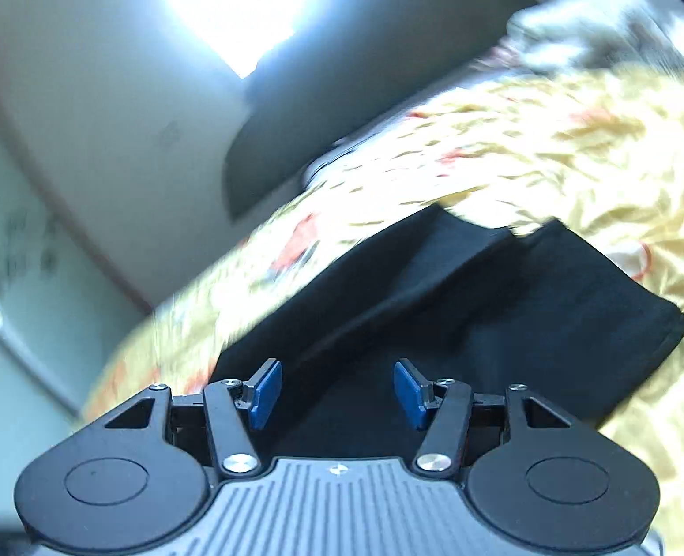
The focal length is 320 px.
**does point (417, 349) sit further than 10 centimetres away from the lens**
yes

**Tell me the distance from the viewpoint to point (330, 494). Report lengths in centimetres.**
~4.6 centimetres

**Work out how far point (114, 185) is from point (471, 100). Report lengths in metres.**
~1.701 metres

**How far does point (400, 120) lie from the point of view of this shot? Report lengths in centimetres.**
~75.5 centimetres

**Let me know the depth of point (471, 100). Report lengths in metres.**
~0.501 metres

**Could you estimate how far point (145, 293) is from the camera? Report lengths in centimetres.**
~165.9 centimetres

